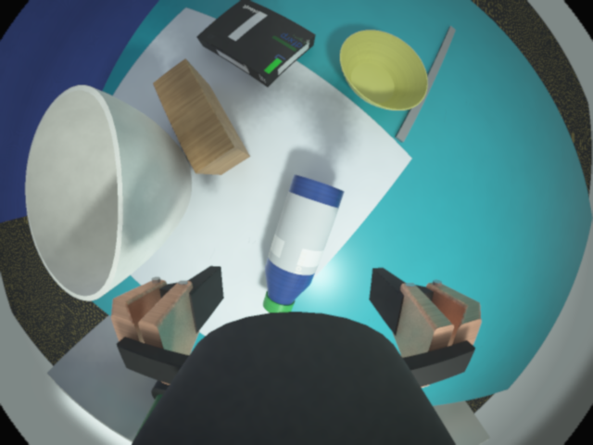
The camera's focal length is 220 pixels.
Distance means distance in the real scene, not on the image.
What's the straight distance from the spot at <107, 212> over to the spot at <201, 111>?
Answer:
0.17 m.
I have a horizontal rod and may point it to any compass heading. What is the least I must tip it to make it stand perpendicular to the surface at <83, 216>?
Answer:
9 degrees.
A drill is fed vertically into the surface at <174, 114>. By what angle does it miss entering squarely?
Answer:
0 degrees.
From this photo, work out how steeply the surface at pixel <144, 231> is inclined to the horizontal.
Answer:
87 degrees.
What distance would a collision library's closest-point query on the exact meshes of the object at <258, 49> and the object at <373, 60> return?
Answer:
0.03 m.
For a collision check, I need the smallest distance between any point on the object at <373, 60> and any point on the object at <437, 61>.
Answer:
0.02 m.
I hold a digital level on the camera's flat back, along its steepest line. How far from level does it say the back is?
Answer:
11 degrees.
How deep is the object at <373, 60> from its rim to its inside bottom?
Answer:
0.04 m.
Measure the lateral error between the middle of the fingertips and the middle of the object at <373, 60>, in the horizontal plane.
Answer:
0.19 m.
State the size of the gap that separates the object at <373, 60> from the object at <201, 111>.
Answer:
0.11 m.
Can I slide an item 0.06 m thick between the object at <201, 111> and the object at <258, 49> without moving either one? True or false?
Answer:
False.
